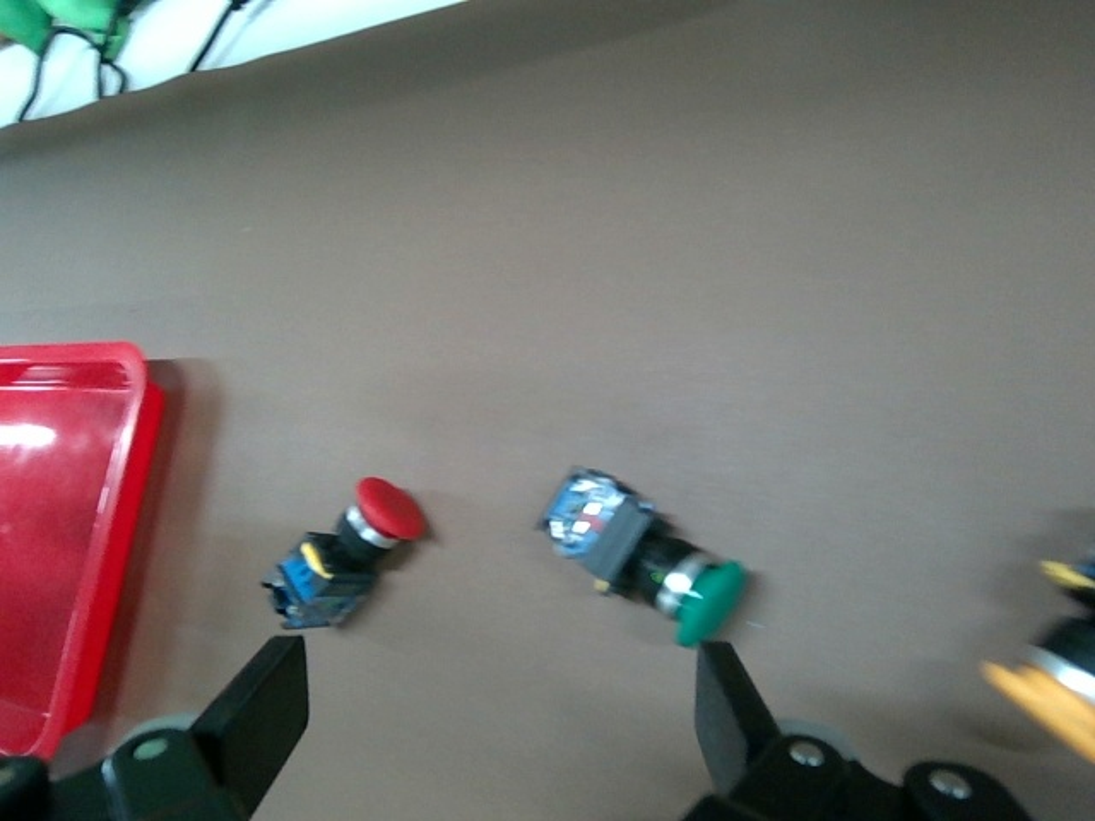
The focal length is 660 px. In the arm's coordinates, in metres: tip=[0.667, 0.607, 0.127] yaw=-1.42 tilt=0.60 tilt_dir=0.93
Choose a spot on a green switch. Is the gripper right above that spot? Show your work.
Green switch: at (659, 573)
Spot straight below the gripper: (657, 635)
Gap right in the picture ≈ 0.011 m
Gap up in the picture ≈ 0.023 m
Picture right, in the arm's axes = (cos(yaw), sin(yaw)) = (cos(-1.42), sin(-1.42)) = (0.150, -0.989)
Picture up, in the arm's axes = (-sin(yaw), cos(yaw)) = (0.989, 0.150)
Move = gap right × picture right + gap up × picture up = 0.011 × (0.150, -0.989) + 0.023 × (0.989, 0.150) = (0.024, -0.007) m
Target = tip + move = (0.667, 0.607) + (0.024, -0.007) = (0.691, 0.600) m
Distance to move = √(0.024² + (-0.007)²) = 0.025 m
Lined up (within 0.02 m)? 0.025 ≥ 0.02, so no
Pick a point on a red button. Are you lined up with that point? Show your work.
Red button: at (351, 539)
Spot straight below the gripper: (657, 635)
Gap right in the picture ≈ -0.138 m
Gap up in the picture ≈ 0.045 m
Picture right, in the arm's axes = (cos(yaw), sin(yaw)) = (cos(-1.42), sin(-1.42)) = (0.150, -0.989)
Picture up, in the arm's axes = (-sin(yaw), cos(yaw)) = (0.989, 0.150)
Move = gap right × picture right + gap up × picture up = -0.138 × (0.150, -0.989) + 0.045 × (0.989, 0.150) = (0.024, 0.143) m
Target = tip + move = (0.667, 0.607) + (0.024, 0.143) = (0.691, 0.750) m
Distance to move = √(0.024² + 0.143²) = 0.145 m
Lined up (within 0.02 m)? 0.145 ≥ 0.02, so no
